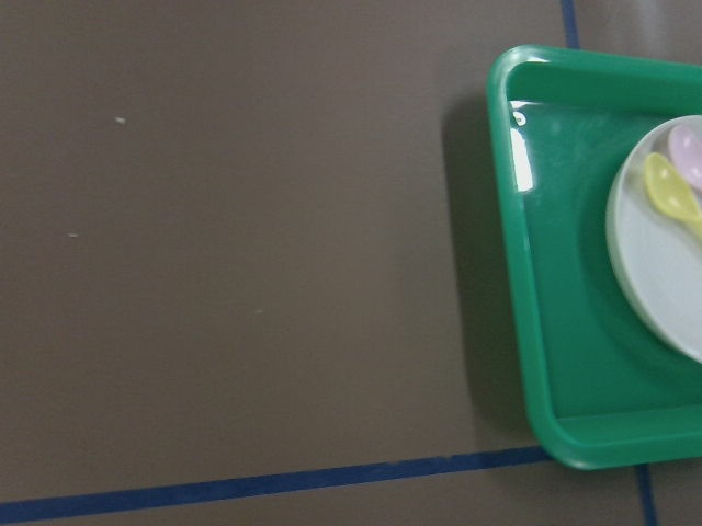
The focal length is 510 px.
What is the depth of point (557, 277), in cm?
33.3
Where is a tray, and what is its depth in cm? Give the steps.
Pixel: (615, 397)
Opposite edges: (595, 54), (595, 468)
Size in the image = 468 - 54 = 414 px
Physical size ≈ 25.8 cm
Depth = focal length * physical size / size in the image = 510 * 25.8 / 414 = 31.8 cm
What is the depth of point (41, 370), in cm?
26.1
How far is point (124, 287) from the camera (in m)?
0.28
